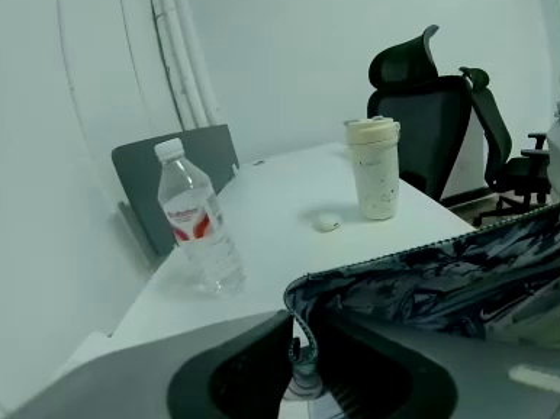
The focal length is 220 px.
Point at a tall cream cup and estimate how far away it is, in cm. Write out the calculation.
Pixel: (375, 167)
Edge pixels: (351, 168), (398, 168)
Size in the image = 398 - 351 = 47 px
True size: about 8.0 cm
Distance from the camera = focal length * true size / size in the image = 220 * 8.0 / 47 = 37.4 cm
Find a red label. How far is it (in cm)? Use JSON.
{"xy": [196, 218], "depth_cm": 24.2}
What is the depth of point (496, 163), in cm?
107.5
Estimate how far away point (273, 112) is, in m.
1.14
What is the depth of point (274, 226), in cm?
46.7
